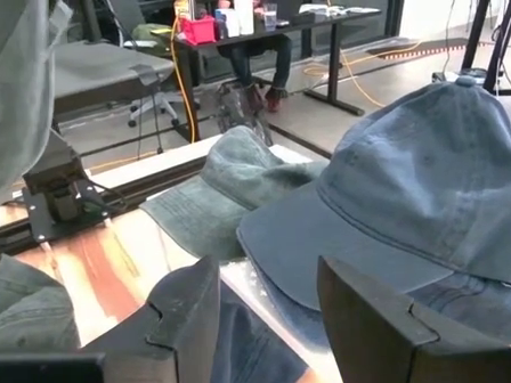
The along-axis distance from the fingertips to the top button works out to one hundred ninety-nine millimetres.
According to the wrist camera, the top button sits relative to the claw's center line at forty-seven millimetres up.
